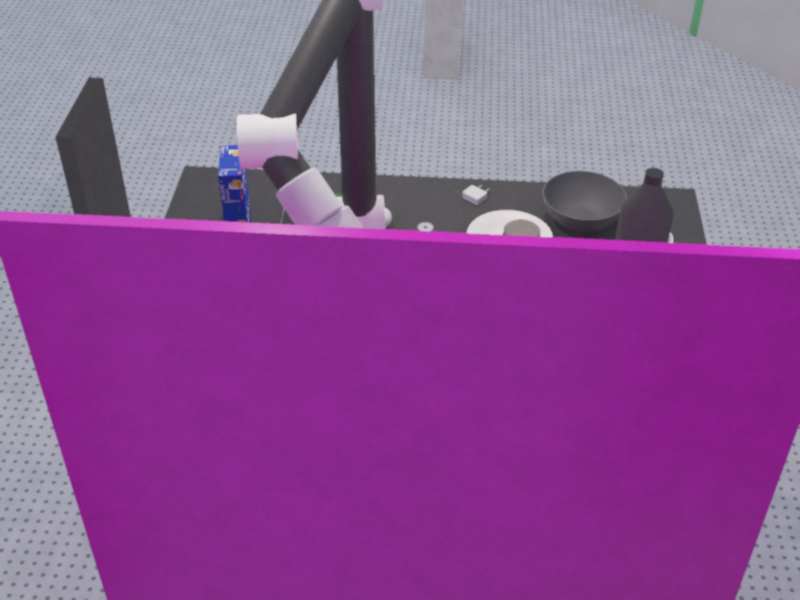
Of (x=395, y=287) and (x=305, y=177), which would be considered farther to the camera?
(x=305, y=177)

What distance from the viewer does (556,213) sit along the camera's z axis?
2.120 metres

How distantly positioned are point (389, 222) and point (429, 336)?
70.2 cm

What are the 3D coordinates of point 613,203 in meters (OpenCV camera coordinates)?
(0.429, -0.194, 2.192)

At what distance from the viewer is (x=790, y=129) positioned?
4171mm

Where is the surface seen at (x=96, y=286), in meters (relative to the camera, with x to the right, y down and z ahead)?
(-0.409, -0.018, 1.472)

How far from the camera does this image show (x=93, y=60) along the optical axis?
454.7 cm

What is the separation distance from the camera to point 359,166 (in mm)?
1803

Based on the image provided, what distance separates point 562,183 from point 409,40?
263.3 centimetres

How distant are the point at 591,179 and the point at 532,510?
783mm

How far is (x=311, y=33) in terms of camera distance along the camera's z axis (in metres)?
1.599

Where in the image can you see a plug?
(475, 194)

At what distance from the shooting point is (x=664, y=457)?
1.617 metres

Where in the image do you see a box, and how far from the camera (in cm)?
(233, 186), 200.9 cm

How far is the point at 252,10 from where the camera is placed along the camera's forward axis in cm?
488.6

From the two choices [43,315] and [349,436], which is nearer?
[43,315]

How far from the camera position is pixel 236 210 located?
2045 mm

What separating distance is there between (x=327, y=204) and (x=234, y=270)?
0.676 ft

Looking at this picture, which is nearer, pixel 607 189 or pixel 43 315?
pixel 43 315
